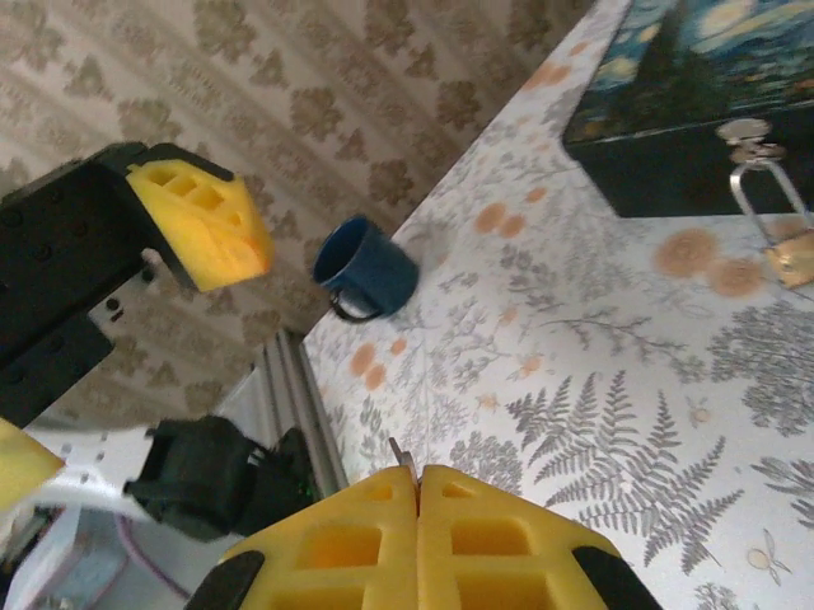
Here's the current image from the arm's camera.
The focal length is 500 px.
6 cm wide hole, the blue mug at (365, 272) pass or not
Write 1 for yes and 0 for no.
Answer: 0
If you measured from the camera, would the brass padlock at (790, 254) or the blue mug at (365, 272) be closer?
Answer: brass padlock
